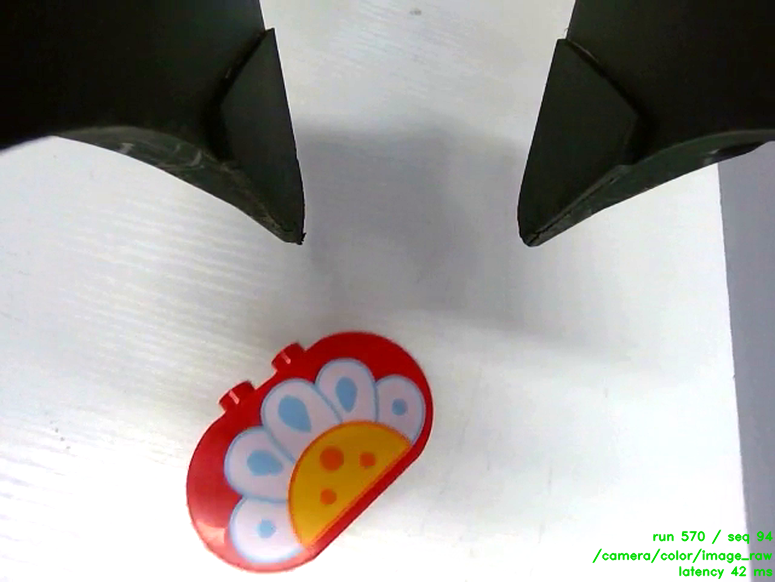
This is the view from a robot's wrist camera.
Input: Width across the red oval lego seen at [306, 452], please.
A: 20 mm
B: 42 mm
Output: B
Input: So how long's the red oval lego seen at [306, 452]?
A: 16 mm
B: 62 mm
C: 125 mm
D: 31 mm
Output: B
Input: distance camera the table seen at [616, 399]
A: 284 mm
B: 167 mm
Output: B
